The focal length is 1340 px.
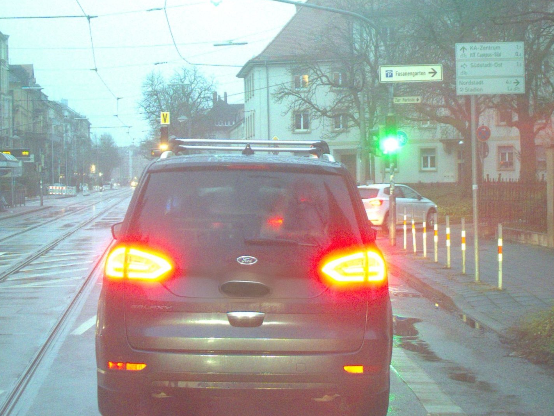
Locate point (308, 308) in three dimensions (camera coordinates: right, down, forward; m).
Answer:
(0.18, 0.57, 7.63)

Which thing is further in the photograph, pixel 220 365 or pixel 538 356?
pixel 538 356

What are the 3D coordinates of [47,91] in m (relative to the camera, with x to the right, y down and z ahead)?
(-7.43, -3.76, 43.29)

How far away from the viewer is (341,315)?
299 inches

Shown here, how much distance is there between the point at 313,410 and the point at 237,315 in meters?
0.68

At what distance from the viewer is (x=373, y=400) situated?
7.57m

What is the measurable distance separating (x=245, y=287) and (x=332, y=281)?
0.49m

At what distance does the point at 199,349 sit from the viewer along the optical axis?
24.6 ft

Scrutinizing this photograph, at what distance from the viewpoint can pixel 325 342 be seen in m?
7.53

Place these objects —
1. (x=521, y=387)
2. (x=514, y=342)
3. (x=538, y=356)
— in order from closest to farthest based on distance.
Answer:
(x=521, y=387), (x=538, y=356), (x=514, y=342)

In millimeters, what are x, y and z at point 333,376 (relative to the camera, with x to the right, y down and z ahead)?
(316, 938, 7487)

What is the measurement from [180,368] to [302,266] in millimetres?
895

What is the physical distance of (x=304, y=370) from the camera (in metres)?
7.54

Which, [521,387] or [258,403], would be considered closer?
[258,403]

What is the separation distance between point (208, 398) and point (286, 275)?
0.81 meters

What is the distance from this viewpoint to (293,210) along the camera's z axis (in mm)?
7573

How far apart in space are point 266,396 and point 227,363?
0.94 ft

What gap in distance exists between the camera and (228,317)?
7499 millimetres

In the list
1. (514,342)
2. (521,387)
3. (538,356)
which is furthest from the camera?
(514,342)

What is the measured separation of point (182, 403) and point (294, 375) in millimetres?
661

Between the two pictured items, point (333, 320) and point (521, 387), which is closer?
point (333, 320)

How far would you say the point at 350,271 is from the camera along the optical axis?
7.60 m

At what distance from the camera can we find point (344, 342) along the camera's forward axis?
24.7ft
